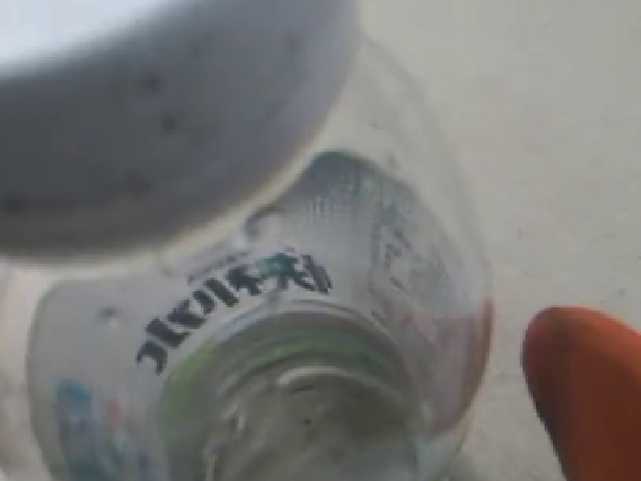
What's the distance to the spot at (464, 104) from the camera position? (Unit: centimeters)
around 29.8 centimeters

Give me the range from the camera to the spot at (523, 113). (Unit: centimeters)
around 29.2 centimeters

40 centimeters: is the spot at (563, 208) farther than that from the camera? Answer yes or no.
no

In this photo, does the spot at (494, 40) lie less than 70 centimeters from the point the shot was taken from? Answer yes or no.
yes

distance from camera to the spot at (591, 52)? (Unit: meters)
around 0.302 meters

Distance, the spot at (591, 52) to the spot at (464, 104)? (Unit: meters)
around 0.052 meters

